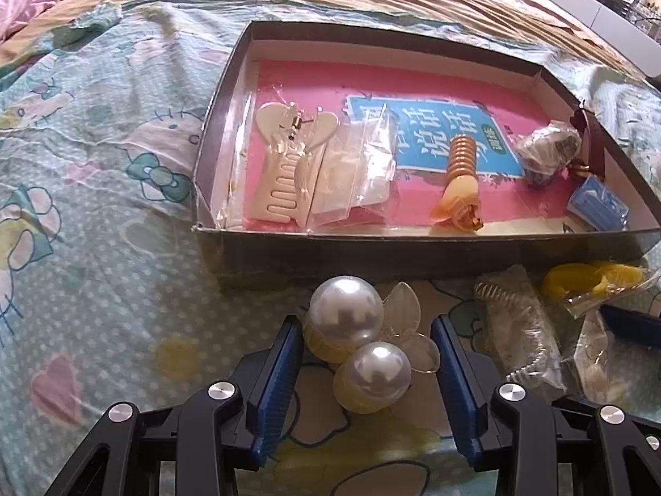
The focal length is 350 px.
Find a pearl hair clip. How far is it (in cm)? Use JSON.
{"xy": [360, 340], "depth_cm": 10.1}
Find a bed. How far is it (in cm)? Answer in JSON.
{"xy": [82, 198], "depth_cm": 15.1}
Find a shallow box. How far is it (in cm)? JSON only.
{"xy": [422, 243], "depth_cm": 12.9}
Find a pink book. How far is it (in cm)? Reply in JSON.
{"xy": [308, 84], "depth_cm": 24.8}
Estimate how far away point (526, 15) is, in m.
0.622
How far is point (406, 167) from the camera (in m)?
0.204
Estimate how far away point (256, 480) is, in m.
0.098
